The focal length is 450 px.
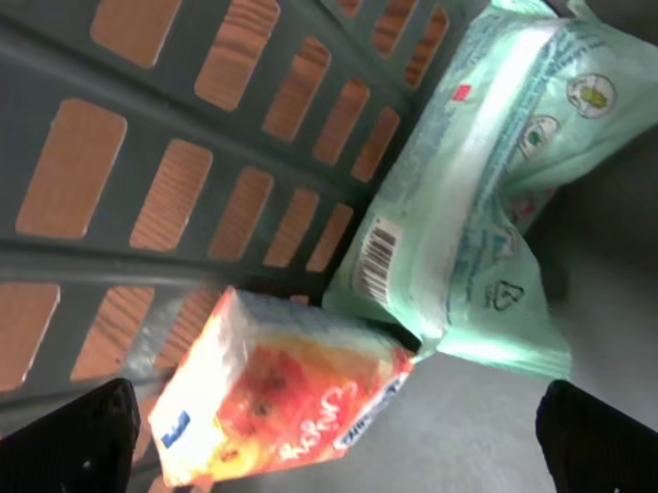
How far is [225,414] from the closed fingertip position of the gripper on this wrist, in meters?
0.034

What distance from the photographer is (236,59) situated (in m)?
0.094

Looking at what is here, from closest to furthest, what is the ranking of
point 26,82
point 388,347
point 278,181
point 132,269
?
1. point 26,82
2. point 132,269
3. point 278,181
4. point 388,347

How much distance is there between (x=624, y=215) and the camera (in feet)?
0.455

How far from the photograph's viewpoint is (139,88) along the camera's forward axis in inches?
3.22

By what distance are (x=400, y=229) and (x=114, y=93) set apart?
0.281 feet

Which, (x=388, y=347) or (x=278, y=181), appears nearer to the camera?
(x=278, y=181)

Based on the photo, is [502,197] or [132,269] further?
[502,197]

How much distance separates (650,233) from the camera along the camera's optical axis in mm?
135

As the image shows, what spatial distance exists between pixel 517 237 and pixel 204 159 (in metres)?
0.085

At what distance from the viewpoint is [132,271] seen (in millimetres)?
101

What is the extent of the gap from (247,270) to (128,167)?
2.06 inches

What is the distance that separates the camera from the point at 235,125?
0.338 ft

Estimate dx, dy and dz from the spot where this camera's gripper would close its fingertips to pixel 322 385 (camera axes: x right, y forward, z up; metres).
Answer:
(-0.002, 0.028, -0.005)

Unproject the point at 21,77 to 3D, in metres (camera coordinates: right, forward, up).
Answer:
(-0.046, 0.067, 0.025)

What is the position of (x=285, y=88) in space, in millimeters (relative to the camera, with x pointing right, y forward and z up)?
(-11, 109, 39)

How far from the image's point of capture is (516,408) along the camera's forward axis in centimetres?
15.0

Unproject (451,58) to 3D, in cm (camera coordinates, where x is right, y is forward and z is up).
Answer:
(4.3, 15.6, 6.7)

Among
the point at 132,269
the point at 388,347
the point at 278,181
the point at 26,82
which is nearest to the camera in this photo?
the point at 26,82

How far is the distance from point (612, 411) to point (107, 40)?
10.6 cm

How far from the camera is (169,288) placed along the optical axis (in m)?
0.112

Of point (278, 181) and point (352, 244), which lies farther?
point (352, 244)

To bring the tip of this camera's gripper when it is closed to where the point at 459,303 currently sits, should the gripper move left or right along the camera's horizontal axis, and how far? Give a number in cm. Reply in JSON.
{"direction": "right", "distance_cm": 3.6}

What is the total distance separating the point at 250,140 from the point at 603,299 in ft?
0.392

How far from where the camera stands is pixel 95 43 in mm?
72

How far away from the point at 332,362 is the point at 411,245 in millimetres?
41

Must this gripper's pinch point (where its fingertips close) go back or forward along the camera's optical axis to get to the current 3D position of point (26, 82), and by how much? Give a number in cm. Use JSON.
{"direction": "back", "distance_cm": 2.7}
